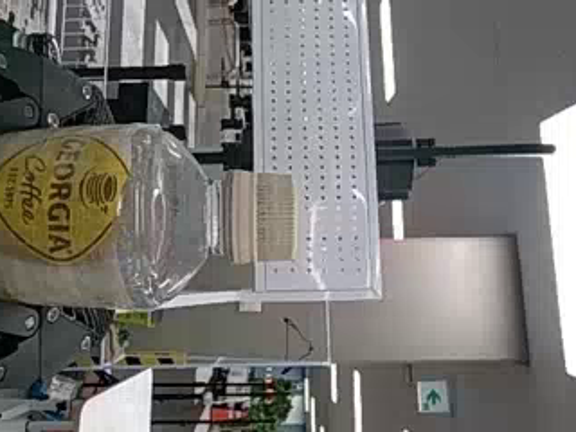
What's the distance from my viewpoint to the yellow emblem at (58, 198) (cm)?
about 9.3 cm
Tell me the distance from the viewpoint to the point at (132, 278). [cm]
about 10.0 cm
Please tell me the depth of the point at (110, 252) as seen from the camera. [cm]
about 9.5 cm
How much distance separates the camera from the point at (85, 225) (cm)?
about 9.3 cm
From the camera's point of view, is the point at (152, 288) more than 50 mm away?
yes
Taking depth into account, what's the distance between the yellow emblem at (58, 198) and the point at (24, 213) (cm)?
about 1.0 cm
